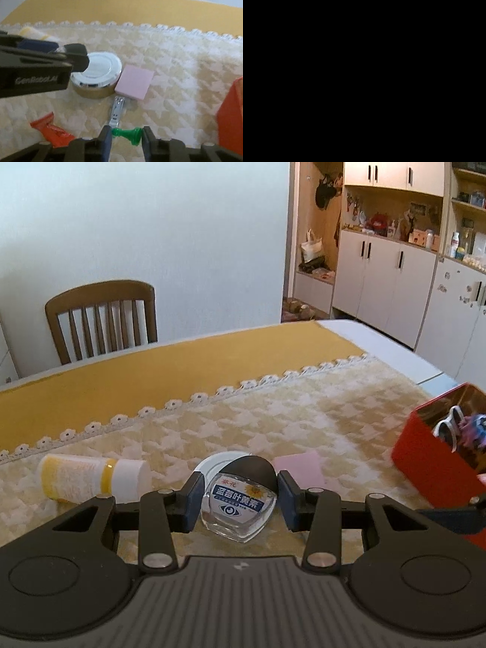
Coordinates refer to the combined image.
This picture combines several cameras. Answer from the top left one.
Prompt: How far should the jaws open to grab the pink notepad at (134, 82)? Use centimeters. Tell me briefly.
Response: Maybe 4.1 cm.

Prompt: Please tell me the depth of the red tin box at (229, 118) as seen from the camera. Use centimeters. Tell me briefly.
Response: Maybe 19.8 cm.

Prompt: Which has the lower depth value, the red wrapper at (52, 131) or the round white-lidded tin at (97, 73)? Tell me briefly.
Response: The red wrapper, it seems.

